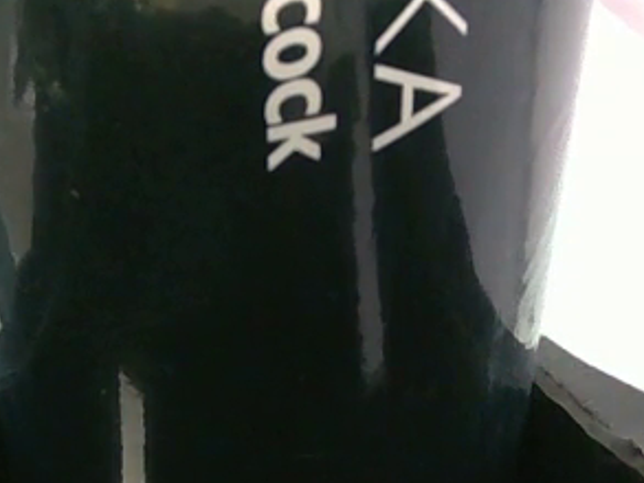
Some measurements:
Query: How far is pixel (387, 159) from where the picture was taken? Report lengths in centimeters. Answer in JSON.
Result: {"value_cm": 7.1}
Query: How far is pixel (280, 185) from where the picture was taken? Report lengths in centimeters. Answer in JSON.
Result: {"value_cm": 6.9}
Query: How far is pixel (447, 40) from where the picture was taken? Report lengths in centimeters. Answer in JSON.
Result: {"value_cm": 6.8}
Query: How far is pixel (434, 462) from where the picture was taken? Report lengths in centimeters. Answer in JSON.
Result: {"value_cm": 9.0}
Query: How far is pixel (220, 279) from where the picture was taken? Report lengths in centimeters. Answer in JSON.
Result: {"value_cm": 7.2}
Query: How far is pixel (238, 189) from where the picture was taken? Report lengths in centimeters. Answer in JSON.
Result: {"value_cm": 6.9}
